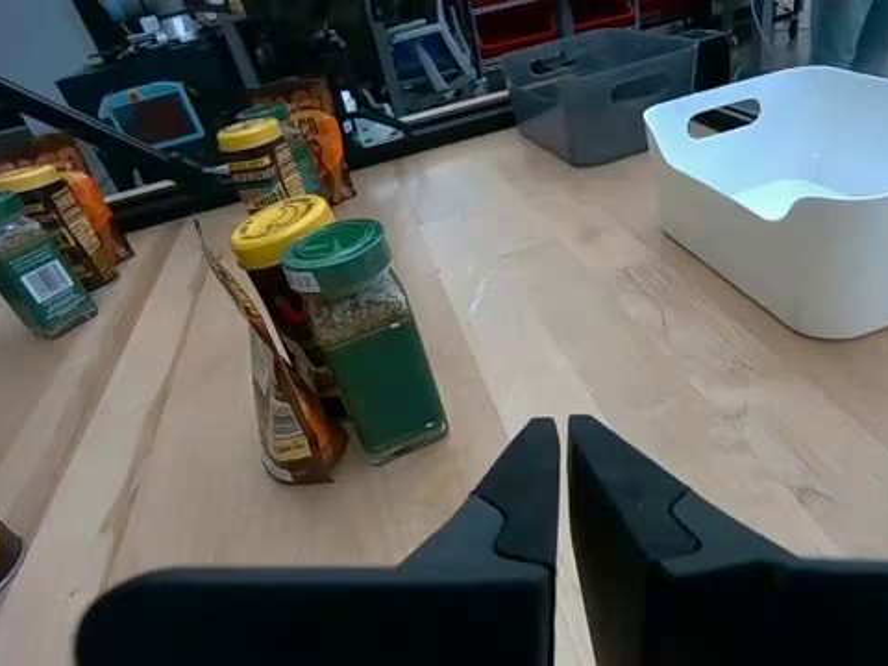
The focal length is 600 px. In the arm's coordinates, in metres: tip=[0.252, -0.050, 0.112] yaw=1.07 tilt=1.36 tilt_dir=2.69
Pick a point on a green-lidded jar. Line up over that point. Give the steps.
Green-lidded jar: at (339, 271)
Going straight down, the gripper lands: below the image
Error right in the image ≈ -0.080 m
Error up in the image ≈ 0.129 m
Image right, in the arm's axes = (cos(yaw), sin(yaw)) = (cos(1.07), sin(1.07)) = (0.480, 0.877)
Image up, in the arm's axes = (-sin(yaw), cos(yaw)) = (-0.877, 0.480)
Move = error right × image right + error up × image up = -0.080 × (0.480, 0.877) + 0.129 × (-0.877, 0.480) = (-0.152, -0.008) m
Goal = tip + move = (0.252, -0.050) + (-0.152, -0.008) = (0.100, -0.058) m
Distance to move = √((-0.152)² + (-0.008)²) = 0.152 m
Lined up before moving (within 0.02 m)? 0.152 ≥ 0.02, so no
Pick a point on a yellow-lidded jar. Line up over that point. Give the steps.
Yellow-lidded jar: at (258, 150)
Going straight down, the gripper lands: below the image
Error right in the image ≈ -0.210 m
Error up in the image ≈ 0.386 m
Image right, in the arm's axes = (cos(yaw), sin(yaw)) = (cos(1.07), sin(1.07)) = (0.480, 0.877)
Image up, in the arm's axes = (-sin(yaw), cos(yaw)) = (-0.877, 0.480)
Move = error right × image right + error up × image up = -0.210 × (0.480, 0.877) + 0.386 × (-0.877, 0.480) = (-0.439, 0.001) m
Goal = tip + move = (0.252, -0.050) + (-0.439, 0.001) = (-0.187, -0.049) m
Distance to move = √((-0.439)² + 0.001²) = 0.439 m
Lined up before moving (within 0.02 m)? 0.439 ≥ 0.02, so no
